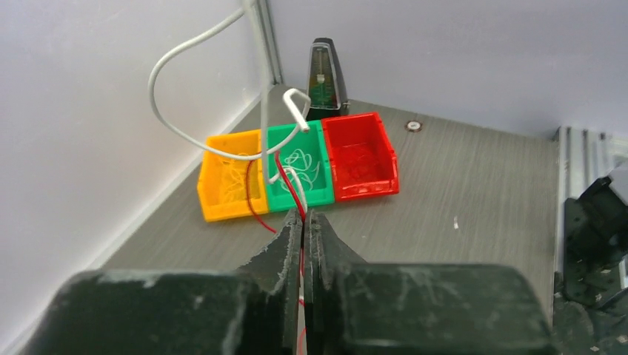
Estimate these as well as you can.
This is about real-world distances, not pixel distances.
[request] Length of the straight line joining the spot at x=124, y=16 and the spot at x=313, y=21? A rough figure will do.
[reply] About 42 cm
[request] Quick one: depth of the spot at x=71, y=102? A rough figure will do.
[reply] About 49 cm
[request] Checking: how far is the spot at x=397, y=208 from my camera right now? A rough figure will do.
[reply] About 60 cm
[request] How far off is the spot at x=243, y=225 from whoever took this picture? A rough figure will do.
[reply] About 61 cm
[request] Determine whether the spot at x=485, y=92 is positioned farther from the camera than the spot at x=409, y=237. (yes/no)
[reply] Yes
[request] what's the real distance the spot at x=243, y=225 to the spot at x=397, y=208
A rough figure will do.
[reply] About 29 cm
